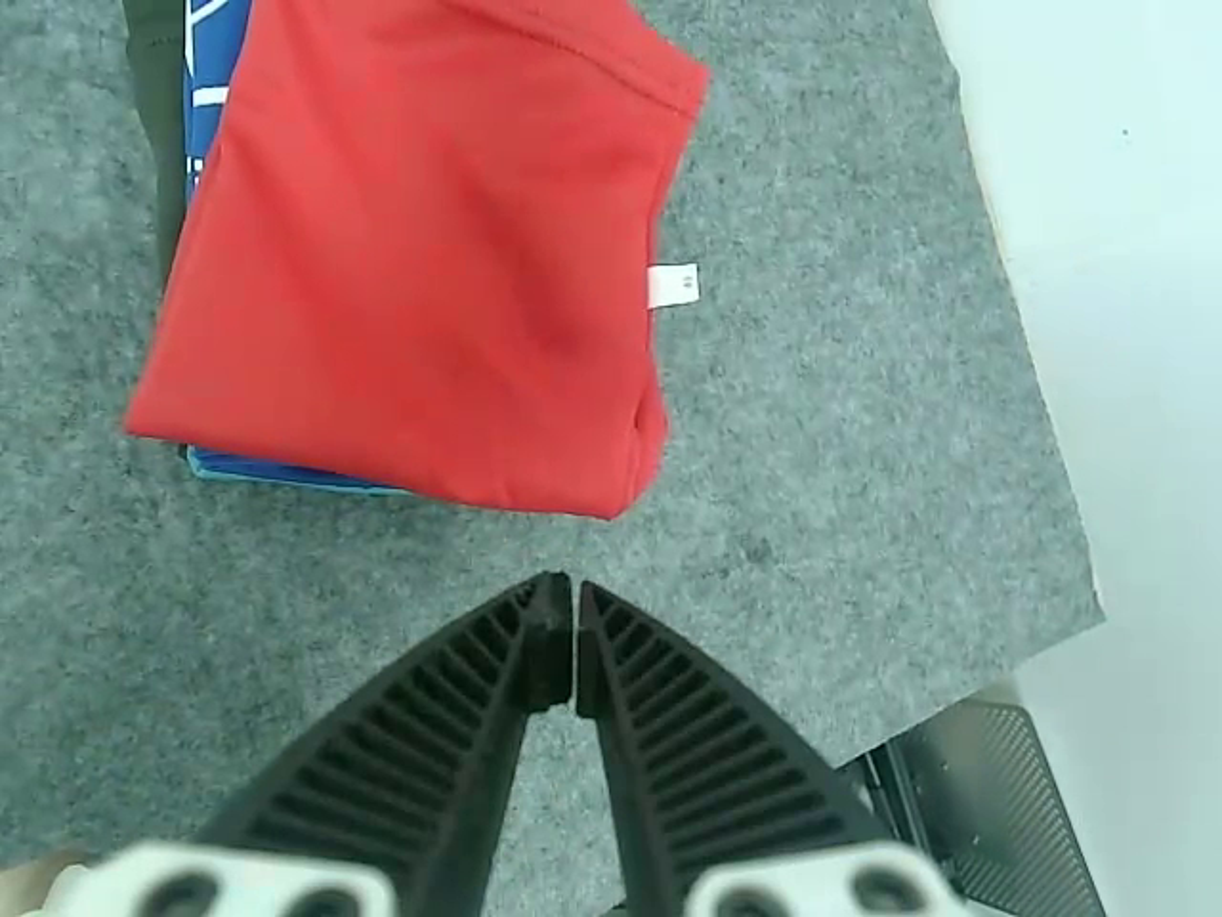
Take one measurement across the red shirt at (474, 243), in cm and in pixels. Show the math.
Physical span ≈ 13.3 cm
Opposite edges: (191, 210), (648, 264)
Span in the image = √((648 - 191)² + (264 - 210)²) = 460 px
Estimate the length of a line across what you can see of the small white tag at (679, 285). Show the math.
Physical span ≈ 1.5 cm
Opposite edges: (650, 287), (697, 284)
Span in the image = √((697 - 650)² + (287 - 284)²) = 47 px
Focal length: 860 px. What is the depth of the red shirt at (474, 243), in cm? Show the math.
Distance = focal length · physical span / span in the image = 860 · 13.3 / 460 = 24.9 cm
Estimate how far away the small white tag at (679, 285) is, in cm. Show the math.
Distance = focal length · physical span / span in the image = 860 · 1.5 / 47 = 27.4 cm
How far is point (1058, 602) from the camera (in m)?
0.456
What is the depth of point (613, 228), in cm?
27.2
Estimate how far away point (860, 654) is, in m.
0.397
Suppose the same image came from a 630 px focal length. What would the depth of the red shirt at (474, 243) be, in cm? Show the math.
Distance = focal length · physical span / span in the image = 630 · 13.3 / 460 = 18.2 cm
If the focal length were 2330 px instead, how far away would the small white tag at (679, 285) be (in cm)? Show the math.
Distance = focal length · physical span / span in the image = 2330 · 1.5 / 47 = 74.4 cm
